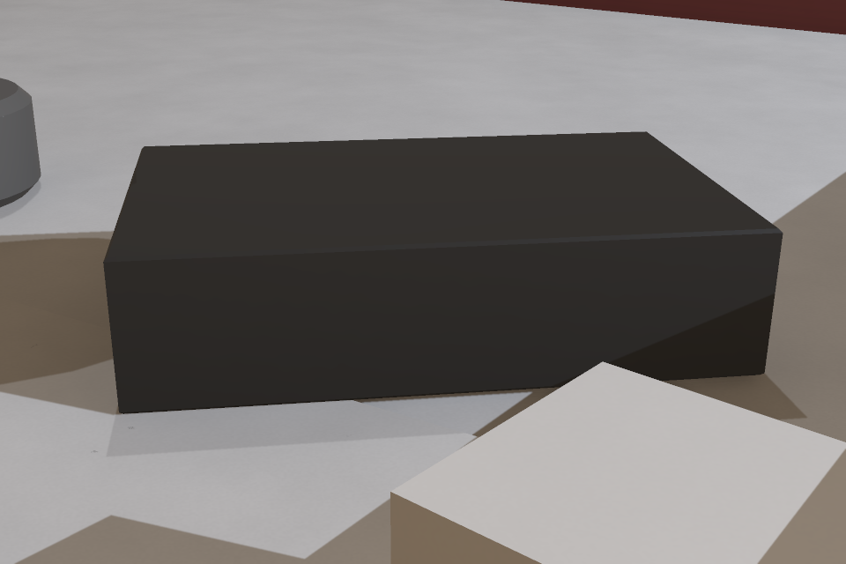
- distance camera to the box at (427, 270) (cm): 23.6
- depth of the surface at (88, 295) (cm): 30.5
- the surface at (315, 196) compared to the surface at (807, 484), nearer: surface at (807, 484)
- the surface at (438, 411) depth (from camera) (cm): 24.4
- Euclidean distance the box at (427, 270) to the surface at (438, 411) (cm): 3.2
- depth reading for the surface at (443, 152) (cm): 30.3
- camera depth of the surface at (185, 290) (cm): 23.0
- the surface at (192, 345) distance to camera (cm): 23.5
